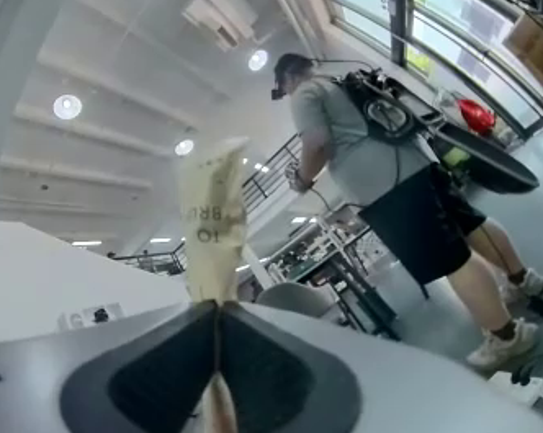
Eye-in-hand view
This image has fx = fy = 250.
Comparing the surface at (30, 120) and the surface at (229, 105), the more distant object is the surface at (229, 105).
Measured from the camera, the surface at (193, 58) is 483 centimetres away.
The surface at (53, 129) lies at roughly 425 centimetres from the camera.
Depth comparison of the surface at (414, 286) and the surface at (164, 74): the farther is the surface at (164, 74).
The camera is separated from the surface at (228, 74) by 578 centimetres.
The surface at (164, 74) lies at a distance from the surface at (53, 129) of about 315 centimetres.
